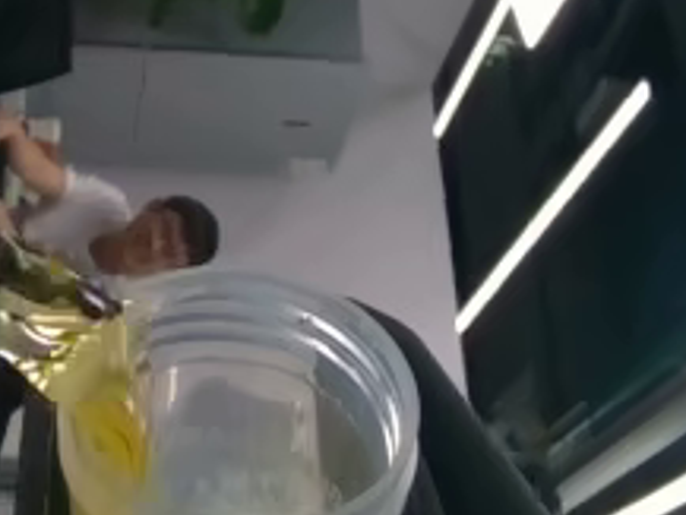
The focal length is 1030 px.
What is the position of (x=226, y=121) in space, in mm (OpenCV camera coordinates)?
(-407, -460, 3574)

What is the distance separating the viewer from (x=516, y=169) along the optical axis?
637.4cm

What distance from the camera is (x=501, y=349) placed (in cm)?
625.3

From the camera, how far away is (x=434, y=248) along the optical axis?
3.928 m

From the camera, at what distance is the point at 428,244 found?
12.889ft

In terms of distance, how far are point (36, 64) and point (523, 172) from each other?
4293mm

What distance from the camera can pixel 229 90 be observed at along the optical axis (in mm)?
3441

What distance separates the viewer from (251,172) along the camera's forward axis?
380.0 cm

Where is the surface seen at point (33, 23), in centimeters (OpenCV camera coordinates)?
(-70.1, -53.3, 230.8)

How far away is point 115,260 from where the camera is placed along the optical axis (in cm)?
235.1

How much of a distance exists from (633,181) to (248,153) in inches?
92.33

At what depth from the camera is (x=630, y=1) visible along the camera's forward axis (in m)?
5.547

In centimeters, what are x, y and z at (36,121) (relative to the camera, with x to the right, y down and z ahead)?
(-100.5, -45.3, 332.5)

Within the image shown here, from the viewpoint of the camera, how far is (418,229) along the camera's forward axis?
3952 mm
